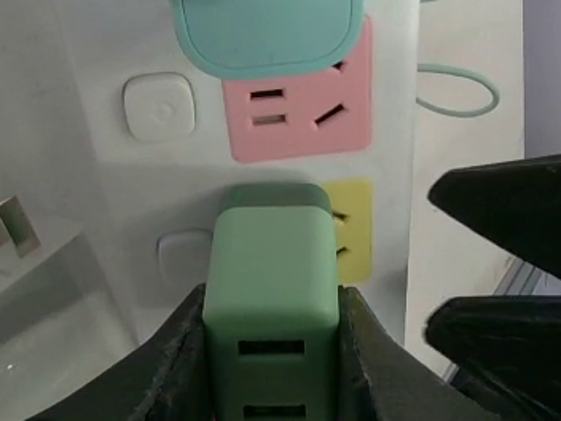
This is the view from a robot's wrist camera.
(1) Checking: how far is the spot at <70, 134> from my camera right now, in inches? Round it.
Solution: 8 in
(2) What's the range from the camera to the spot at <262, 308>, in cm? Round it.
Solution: 12 cm
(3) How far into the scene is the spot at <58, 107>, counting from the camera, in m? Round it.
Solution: 0.19 m
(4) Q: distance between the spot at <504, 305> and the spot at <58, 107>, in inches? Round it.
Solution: 5 in
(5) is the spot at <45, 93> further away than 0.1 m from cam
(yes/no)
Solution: yes
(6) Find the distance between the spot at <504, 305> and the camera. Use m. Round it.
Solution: 0.15 m
